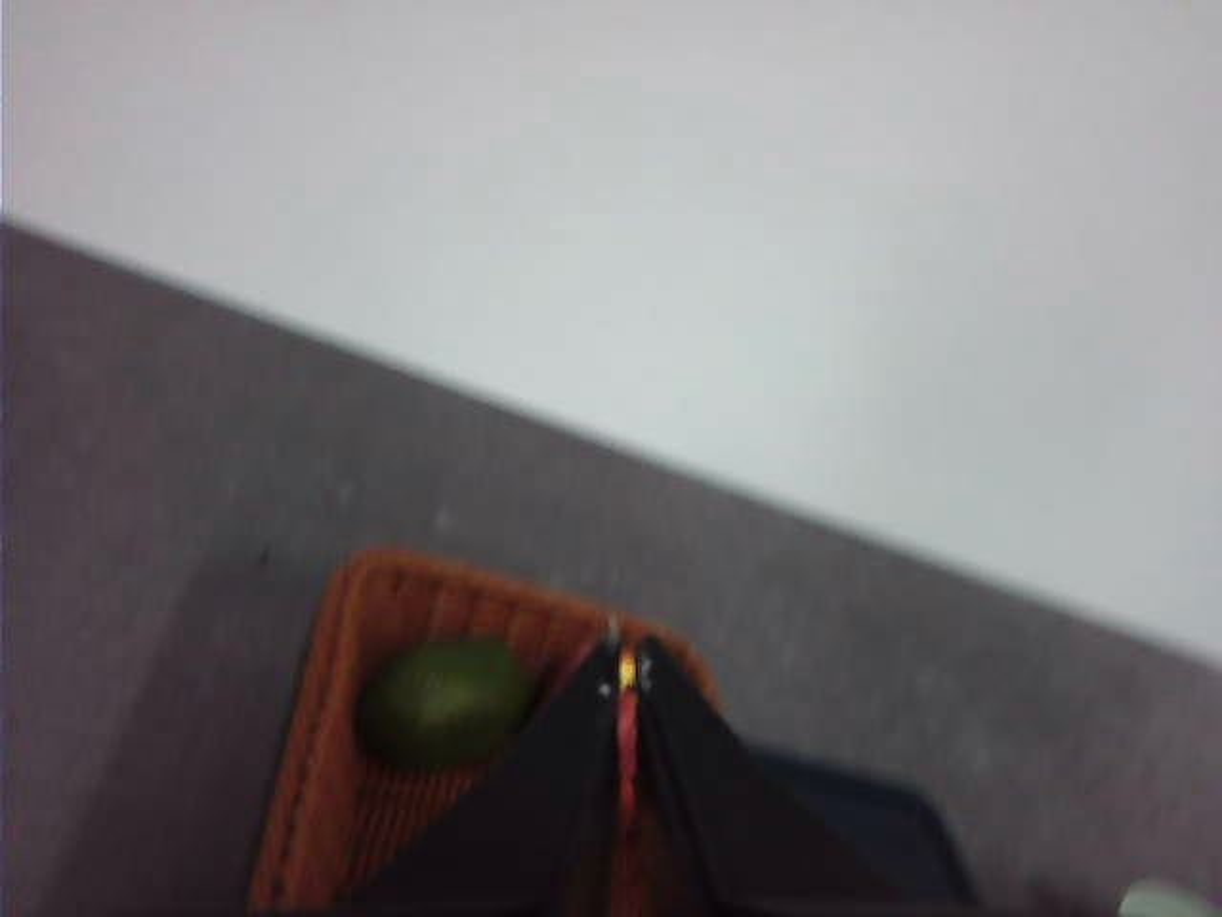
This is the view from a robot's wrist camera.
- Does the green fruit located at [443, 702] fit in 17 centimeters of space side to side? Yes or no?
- yes
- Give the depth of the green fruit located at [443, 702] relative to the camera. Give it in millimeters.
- It's about 363 millimeters away.
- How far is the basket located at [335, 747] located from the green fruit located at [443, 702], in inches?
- Looks like 1.9 inches.
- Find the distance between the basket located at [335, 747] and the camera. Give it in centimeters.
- Maybe 33.0 centimeters.
